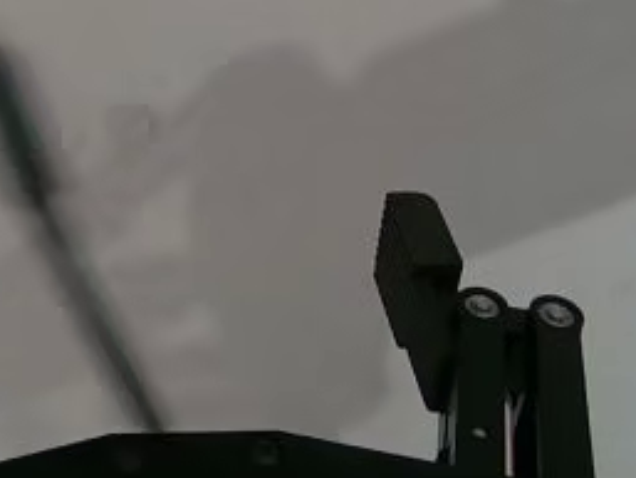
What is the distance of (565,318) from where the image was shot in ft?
0.518

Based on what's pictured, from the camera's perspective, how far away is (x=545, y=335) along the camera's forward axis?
155 mm

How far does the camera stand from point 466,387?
149 millimetres

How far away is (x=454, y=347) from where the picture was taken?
0.515 feet

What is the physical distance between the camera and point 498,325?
15.6cm
